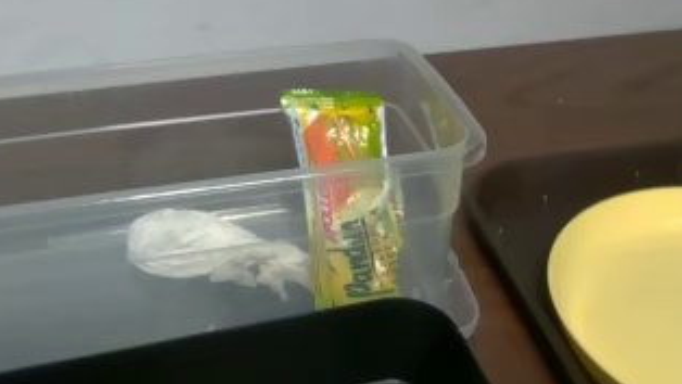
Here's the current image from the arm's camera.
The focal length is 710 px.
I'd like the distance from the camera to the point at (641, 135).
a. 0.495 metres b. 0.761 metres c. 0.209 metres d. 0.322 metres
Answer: a
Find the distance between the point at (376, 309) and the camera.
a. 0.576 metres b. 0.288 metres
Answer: b
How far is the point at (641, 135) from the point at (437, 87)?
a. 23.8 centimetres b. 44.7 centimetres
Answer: a
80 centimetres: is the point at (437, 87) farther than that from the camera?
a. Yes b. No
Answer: b
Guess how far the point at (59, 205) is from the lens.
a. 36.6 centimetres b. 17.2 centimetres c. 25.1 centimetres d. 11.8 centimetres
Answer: c
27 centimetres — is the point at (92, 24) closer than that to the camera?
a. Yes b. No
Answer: b
